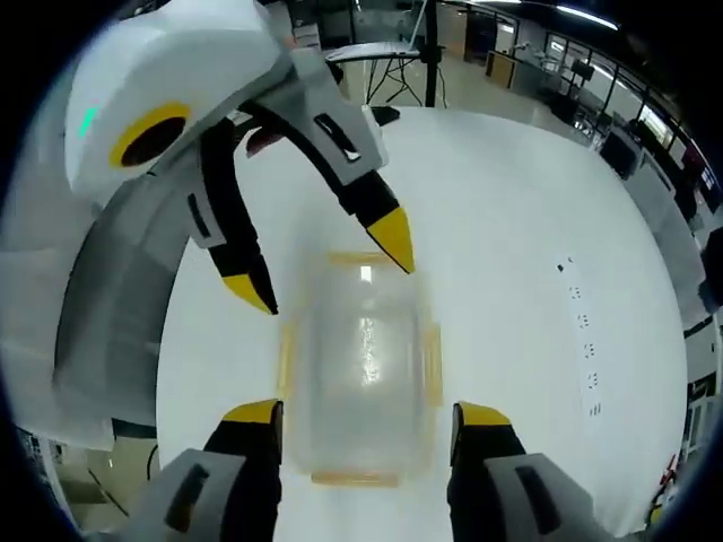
whats closer to the camera the white round table located at (508, 226) or the spot at pixel (353, 448)
Looks like the spot at pixel (353, 448).
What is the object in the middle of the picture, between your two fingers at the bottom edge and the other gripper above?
It is a clear rectangular container with yellowish clips on its sides.
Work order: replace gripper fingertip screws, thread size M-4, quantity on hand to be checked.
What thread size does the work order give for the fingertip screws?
The work order gives the thread size as M-4.
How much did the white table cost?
I can't tell from the photo.
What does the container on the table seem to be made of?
It seems to be made of clear plastic.
